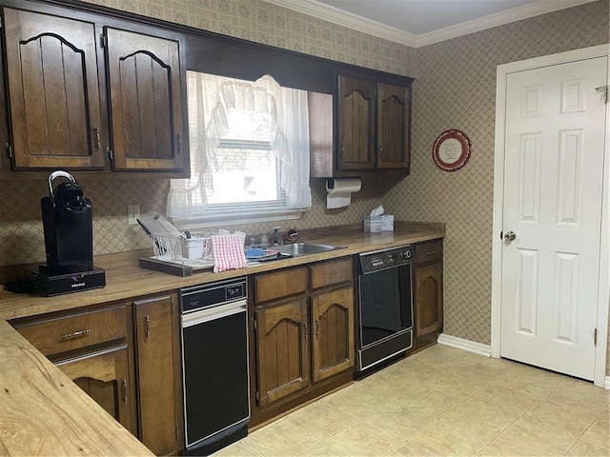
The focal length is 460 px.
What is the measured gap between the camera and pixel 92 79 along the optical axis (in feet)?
7.00

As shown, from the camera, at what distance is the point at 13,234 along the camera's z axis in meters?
2.26

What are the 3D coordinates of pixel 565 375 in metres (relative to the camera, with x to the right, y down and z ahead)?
(1.83, 1.03, 3.22)

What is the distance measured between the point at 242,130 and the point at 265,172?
0.36 meters

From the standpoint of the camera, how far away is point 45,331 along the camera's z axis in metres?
1.79

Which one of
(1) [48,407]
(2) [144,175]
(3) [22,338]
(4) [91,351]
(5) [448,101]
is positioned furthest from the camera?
(5) [448,101]

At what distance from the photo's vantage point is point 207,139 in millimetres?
2838

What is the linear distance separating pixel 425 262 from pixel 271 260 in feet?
5.08

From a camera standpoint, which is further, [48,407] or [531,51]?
[531,51]

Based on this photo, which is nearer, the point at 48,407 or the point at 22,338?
the point at 48,407

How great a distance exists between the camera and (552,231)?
127 inches

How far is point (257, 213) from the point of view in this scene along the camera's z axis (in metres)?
3.23

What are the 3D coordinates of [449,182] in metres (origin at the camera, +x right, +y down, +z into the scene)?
(1.19, -0.38, 3.79)

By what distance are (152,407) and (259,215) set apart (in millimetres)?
1516

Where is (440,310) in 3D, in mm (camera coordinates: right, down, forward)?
(1151, 699, 3896)

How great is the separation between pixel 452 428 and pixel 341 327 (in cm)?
88

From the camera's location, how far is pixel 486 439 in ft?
8.05

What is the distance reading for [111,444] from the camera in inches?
35.1

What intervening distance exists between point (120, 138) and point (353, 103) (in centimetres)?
180

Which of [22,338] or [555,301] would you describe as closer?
[22,338]

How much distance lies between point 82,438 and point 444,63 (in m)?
3.72

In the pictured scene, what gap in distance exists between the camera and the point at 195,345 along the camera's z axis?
2246mm

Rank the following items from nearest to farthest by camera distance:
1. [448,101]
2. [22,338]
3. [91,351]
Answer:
[22,338]
[91,351]
[448,101]
